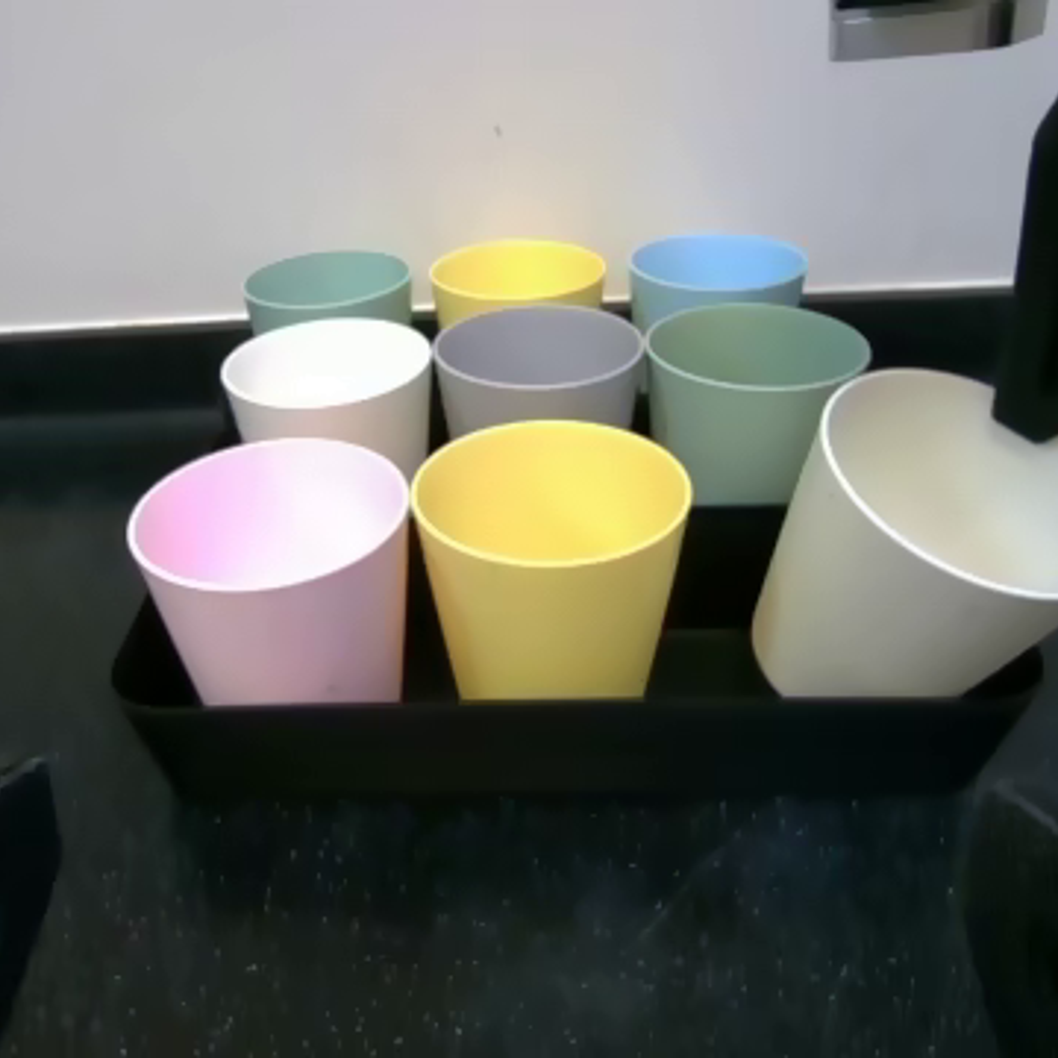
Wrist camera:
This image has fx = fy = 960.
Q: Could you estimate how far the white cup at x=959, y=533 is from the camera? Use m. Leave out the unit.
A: 0.258
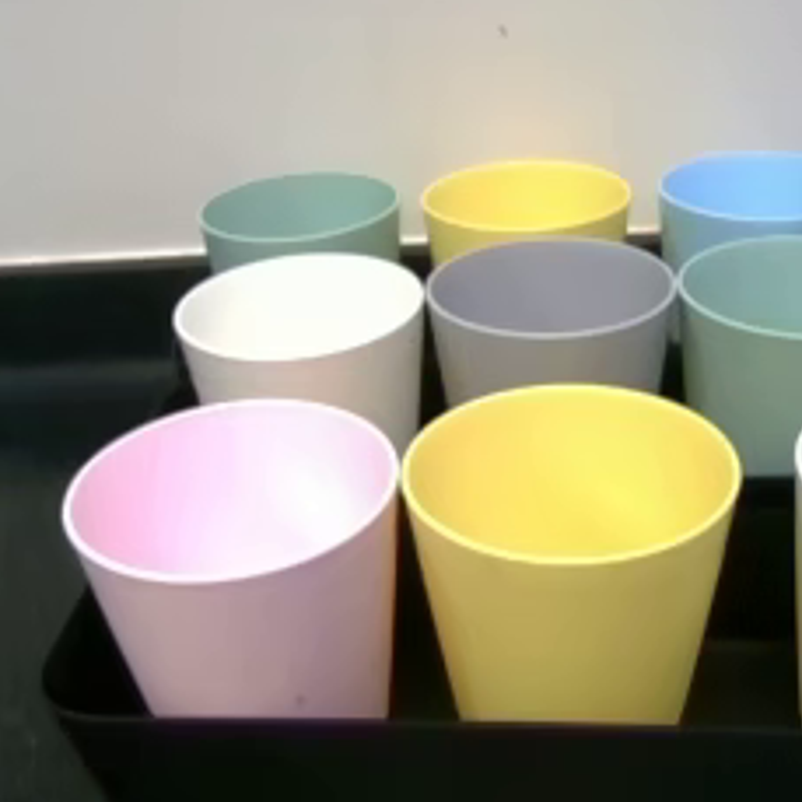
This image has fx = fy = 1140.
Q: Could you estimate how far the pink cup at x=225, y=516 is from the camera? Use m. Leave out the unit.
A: 0.291
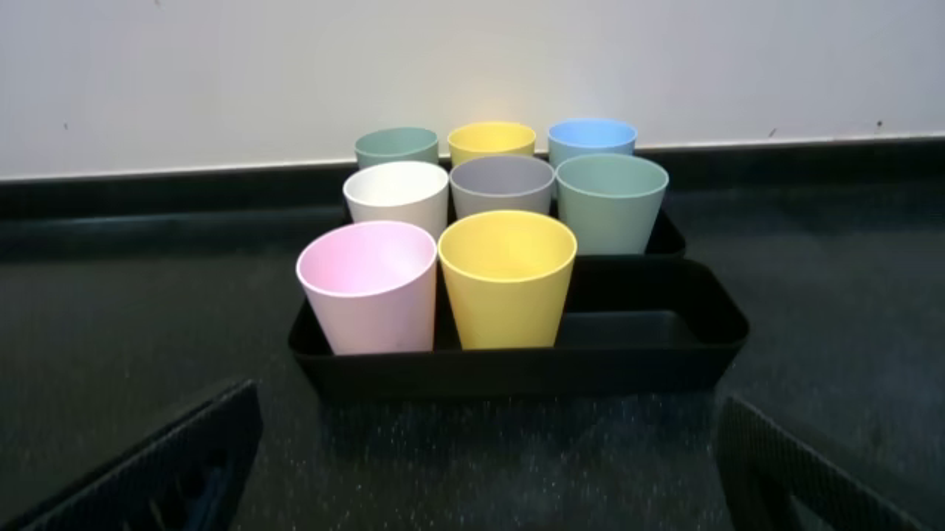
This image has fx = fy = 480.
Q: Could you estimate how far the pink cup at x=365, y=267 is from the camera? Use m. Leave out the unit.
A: 0.292
